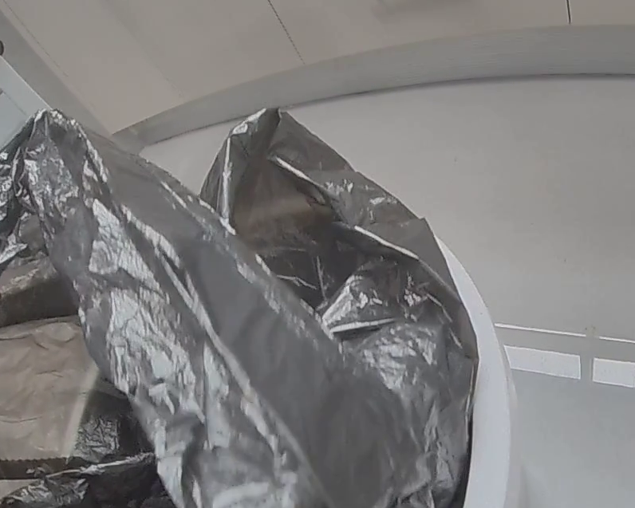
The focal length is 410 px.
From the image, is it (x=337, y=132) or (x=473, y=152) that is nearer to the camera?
(x=473, y=152)

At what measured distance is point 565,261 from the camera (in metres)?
0.370

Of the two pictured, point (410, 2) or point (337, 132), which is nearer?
point (410, 2)

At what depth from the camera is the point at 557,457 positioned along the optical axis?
0.876 feet

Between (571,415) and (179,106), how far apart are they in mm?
1132

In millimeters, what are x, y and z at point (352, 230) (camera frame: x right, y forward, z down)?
(11, 129, -7)

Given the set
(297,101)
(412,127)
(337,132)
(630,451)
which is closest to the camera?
(630,451)

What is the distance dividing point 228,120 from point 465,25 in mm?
690

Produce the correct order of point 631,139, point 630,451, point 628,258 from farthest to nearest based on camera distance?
point 631,139 → point 628,258 → point 630,451

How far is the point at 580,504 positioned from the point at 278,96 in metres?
0.928

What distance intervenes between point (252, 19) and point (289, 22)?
75 mm

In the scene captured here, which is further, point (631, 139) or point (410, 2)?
point (410, 2)

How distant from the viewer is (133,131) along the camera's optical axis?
1.317m

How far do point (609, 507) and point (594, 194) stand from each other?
0.340m

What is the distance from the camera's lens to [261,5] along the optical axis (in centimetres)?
68.0

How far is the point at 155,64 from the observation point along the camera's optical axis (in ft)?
3.019

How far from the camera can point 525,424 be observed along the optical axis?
0.980ft

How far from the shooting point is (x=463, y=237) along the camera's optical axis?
1.514 feet

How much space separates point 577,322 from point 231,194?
332mm

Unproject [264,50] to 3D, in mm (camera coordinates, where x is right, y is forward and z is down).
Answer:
(-113, 763, -368)

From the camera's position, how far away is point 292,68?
77.2cm

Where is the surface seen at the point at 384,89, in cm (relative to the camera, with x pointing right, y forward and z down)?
(11.4, 78.6, -31.7)

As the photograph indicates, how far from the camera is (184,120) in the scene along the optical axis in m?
1.164
